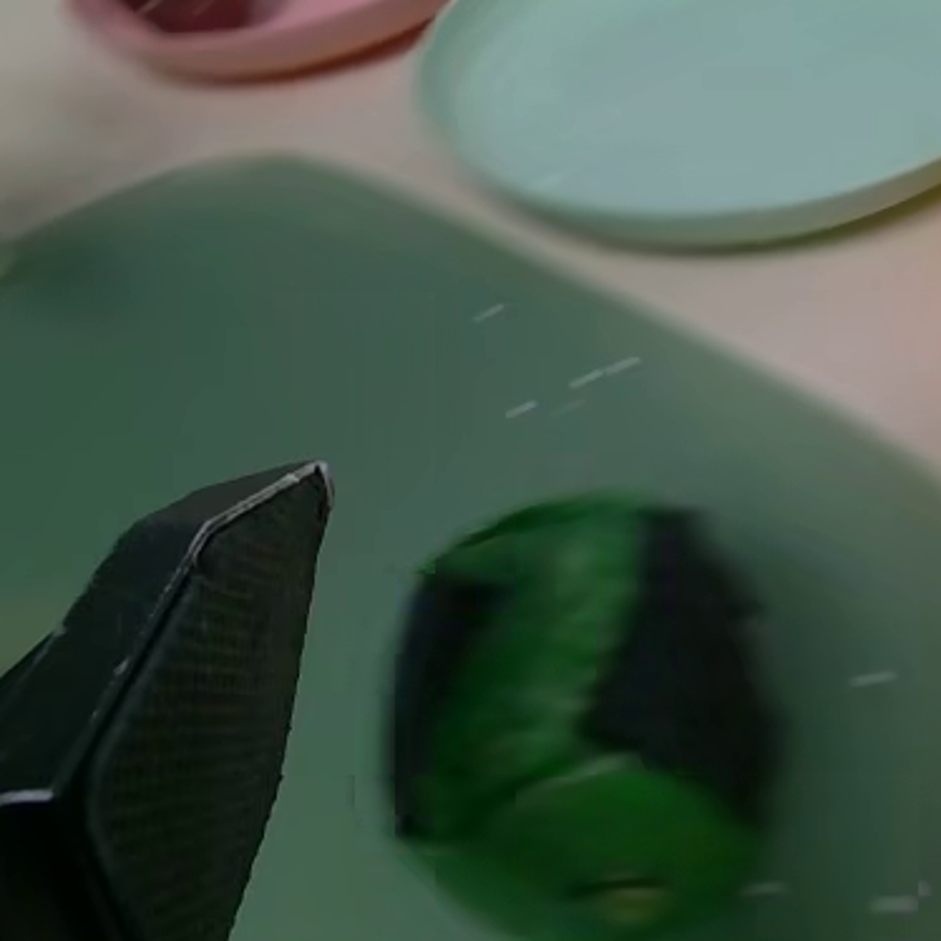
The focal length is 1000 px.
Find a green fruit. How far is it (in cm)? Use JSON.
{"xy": [584, 718], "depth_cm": 11.9}
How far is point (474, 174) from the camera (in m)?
0.285
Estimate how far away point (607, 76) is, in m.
0.323
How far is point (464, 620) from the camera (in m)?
0.134
